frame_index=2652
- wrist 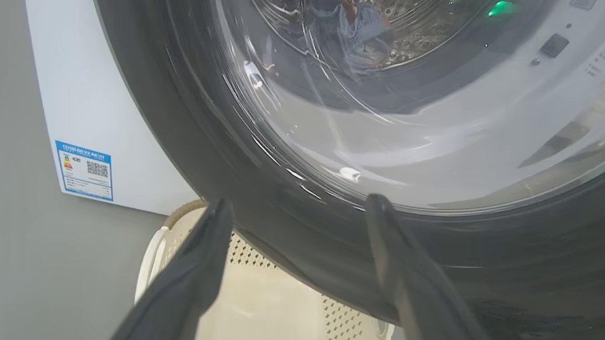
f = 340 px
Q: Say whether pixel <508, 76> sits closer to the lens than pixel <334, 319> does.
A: Yes.
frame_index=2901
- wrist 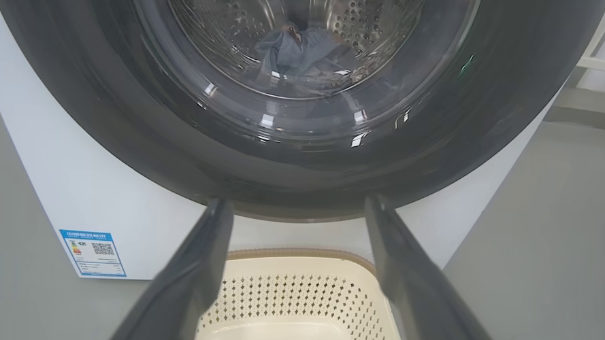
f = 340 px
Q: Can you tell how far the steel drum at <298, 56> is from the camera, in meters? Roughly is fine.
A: About 0.37 m.
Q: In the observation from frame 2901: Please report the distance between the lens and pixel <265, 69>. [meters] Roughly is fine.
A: About 0.38 m.
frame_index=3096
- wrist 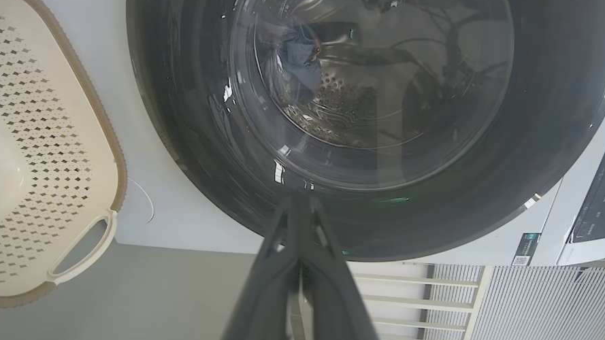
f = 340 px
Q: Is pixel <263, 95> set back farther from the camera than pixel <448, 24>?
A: Yes.
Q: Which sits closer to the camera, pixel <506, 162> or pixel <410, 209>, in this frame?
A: Pixel <506, 162>.
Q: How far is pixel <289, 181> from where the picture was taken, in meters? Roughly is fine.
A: About 0.41 m.
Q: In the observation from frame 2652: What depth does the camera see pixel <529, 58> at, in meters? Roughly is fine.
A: About 0.33 m.
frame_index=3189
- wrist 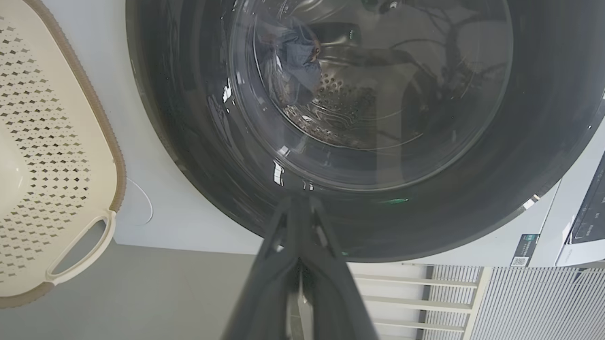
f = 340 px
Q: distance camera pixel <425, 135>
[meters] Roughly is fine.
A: About 0.37 m.
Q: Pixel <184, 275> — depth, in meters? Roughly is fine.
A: About 0.80 m.
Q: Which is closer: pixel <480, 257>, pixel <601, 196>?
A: Pixel <601, 196>.
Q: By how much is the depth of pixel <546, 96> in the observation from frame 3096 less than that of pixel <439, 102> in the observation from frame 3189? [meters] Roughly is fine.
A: 0.05 m.
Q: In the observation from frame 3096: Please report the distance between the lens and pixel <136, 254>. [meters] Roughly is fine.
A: About 0.64 m.
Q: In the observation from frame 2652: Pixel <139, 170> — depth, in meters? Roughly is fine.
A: About 0.43 m.
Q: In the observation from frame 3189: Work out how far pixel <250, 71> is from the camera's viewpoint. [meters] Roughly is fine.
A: About 0.39 m.
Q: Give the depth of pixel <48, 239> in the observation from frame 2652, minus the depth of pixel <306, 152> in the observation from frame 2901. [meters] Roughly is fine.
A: 0.10 m.
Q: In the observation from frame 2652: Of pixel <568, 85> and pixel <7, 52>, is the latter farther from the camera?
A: Yes.
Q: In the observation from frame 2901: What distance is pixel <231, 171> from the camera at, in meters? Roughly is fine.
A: About 0.34 m.
